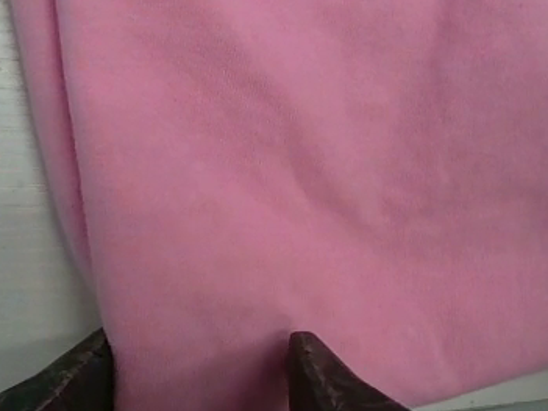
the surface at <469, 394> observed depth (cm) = 19.3
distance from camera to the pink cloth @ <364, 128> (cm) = 16.0
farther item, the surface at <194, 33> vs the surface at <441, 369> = surface at <441, 369>
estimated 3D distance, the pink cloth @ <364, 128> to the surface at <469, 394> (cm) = 9.4
